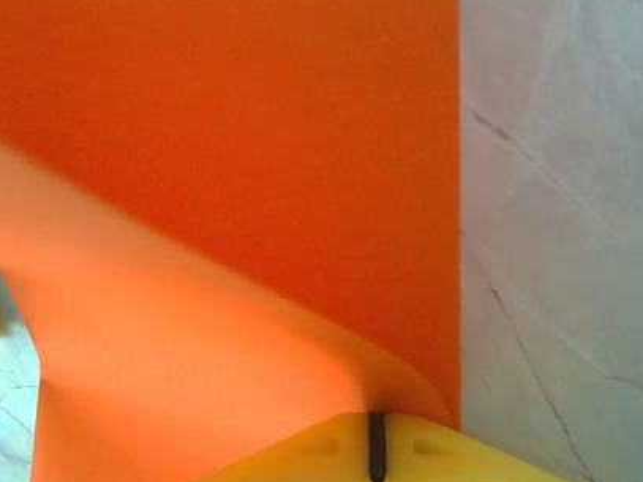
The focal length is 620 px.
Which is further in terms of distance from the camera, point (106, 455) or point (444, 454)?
point (106, 455)

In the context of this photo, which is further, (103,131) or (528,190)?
(103,131)

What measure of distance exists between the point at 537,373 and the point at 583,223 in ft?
0.069

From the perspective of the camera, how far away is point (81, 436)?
14.0 centimetres

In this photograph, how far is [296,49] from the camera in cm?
7.6

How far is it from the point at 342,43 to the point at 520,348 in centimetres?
4.3

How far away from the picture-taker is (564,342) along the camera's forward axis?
7.3cm

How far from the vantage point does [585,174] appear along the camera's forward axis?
6.4 cm

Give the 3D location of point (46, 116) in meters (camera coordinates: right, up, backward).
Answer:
(-0.043, 0.020, -0.099)

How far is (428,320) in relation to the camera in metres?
0.081

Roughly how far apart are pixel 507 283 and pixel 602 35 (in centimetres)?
3.0

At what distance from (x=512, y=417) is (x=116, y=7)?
0.077 meters

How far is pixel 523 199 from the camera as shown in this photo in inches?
2.72

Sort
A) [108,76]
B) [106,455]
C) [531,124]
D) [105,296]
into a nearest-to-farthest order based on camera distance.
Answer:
[531,124]
[108,76]
[105,296]
[106,455]

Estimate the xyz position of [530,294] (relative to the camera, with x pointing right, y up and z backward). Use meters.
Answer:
(0.025, -0.006, -0.073)

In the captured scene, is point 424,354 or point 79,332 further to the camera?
point 79,332

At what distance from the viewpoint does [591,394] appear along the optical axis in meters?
0.073

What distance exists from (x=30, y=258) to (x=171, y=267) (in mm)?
37

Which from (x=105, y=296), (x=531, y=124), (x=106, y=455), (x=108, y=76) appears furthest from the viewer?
(x=106, y=455)

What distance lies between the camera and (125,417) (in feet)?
0.417

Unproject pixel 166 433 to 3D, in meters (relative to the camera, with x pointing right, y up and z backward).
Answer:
(-0.029, -0.036, -0.122)

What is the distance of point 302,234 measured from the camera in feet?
0.280

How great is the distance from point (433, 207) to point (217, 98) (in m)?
0.033
